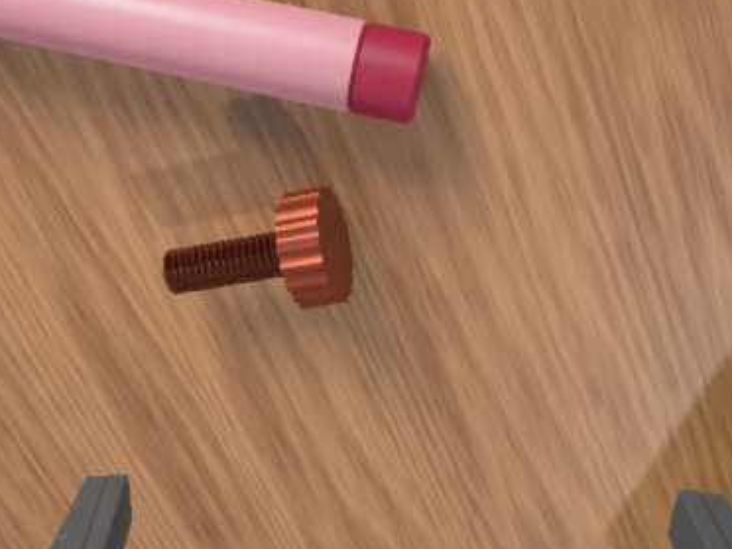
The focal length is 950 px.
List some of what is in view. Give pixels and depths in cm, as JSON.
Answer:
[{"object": "marker", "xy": [150, 22], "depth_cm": 17.0}, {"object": "bolt", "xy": [300, 254], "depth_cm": 18.1}]

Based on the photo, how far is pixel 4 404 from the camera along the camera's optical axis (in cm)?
24.0

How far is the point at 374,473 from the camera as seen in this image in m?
0.232

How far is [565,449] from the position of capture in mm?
221

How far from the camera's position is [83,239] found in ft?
0.699

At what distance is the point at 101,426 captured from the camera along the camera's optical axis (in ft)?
0.783

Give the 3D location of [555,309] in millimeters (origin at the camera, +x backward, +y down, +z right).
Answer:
(-204, 8, 40)

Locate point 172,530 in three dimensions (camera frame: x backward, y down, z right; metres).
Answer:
(-0.252, 0.069, -0.052)

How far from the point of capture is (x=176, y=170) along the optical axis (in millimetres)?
202

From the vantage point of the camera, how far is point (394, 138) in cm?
19.1

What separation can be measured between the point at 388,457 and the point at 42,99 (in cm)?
11.5

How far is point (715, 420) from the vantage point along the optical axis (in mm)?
211
